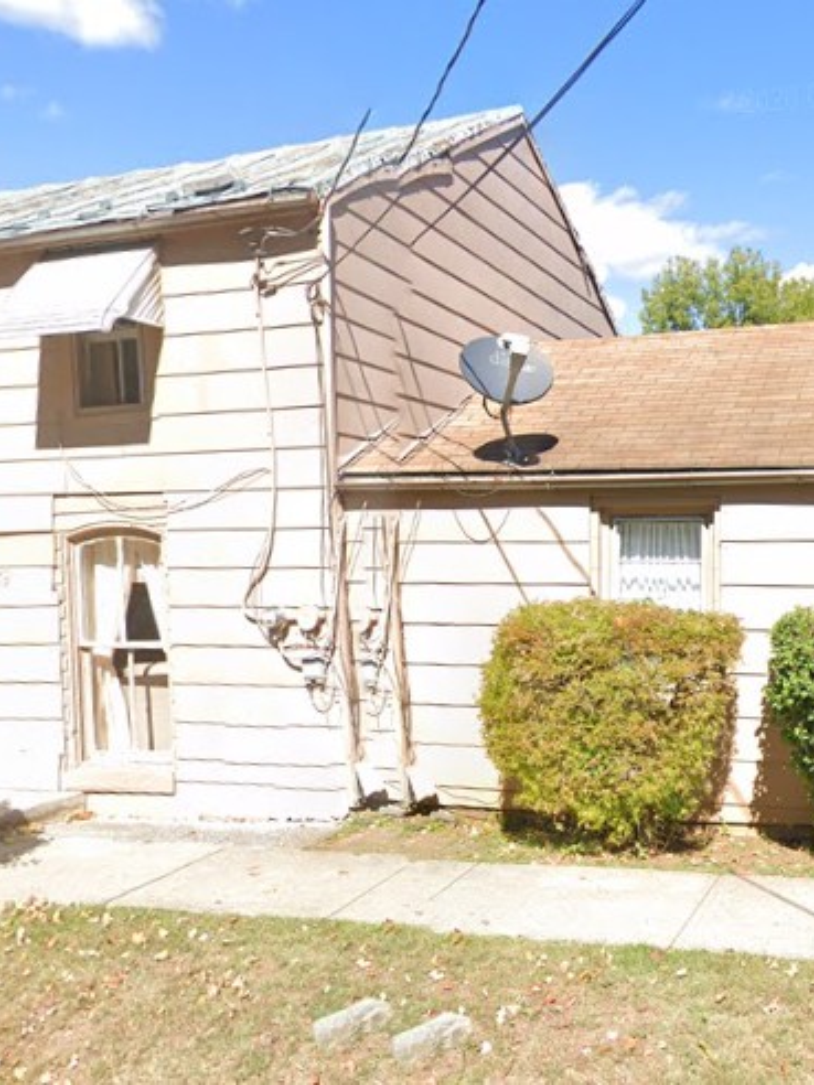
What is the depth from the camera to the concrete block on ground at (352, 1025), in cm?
477.3
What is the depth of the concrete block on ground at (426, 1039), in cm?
460.5
